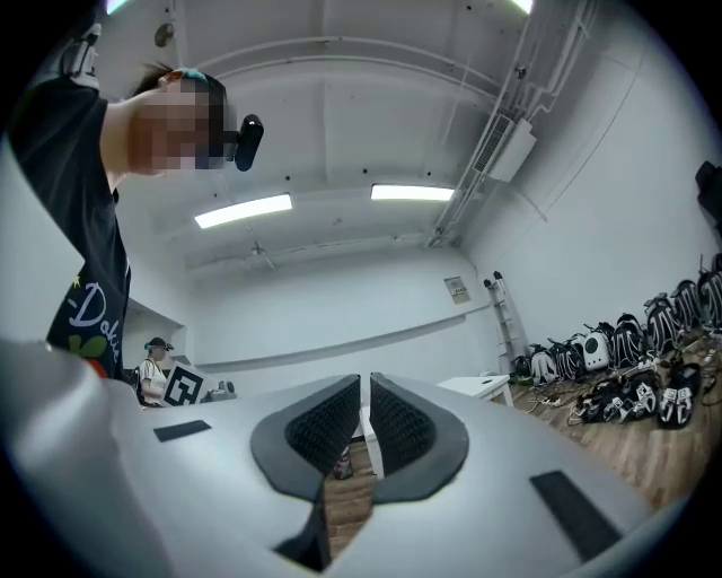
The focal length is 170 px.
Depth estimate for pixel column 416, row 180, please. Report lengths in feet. 8.0 feet
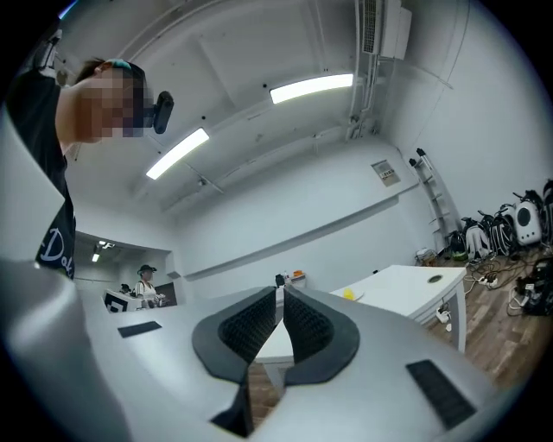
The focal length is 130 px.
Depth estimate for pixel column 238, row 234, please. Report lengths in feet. 8.4 feet
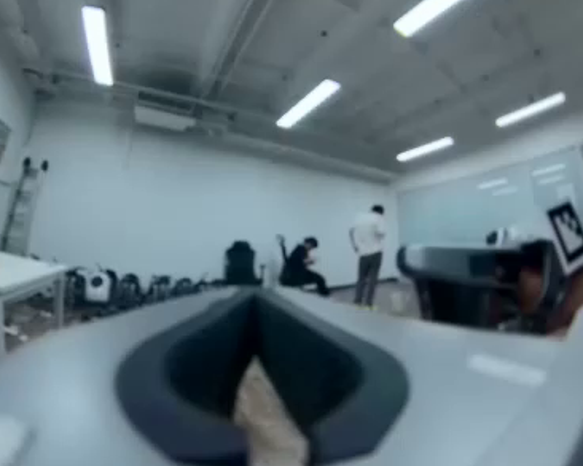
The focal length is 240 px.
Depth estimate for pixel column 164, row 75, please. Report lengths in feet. 9.2 feet
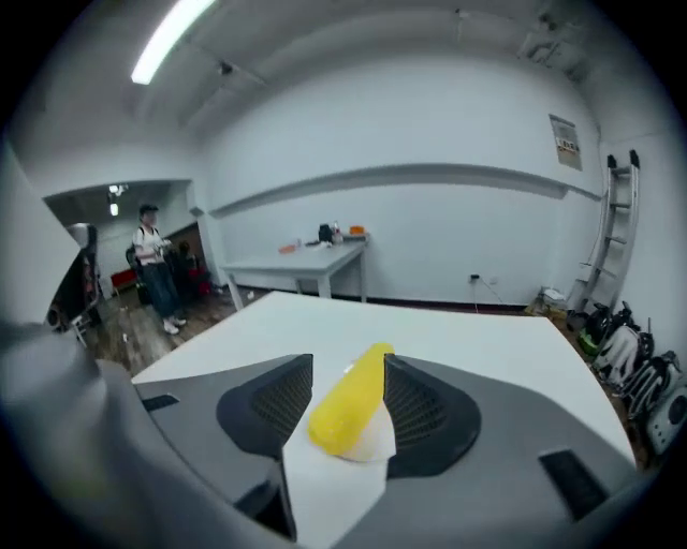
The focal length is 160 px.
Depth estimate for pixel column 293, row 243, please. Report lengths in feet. 5.6 feet
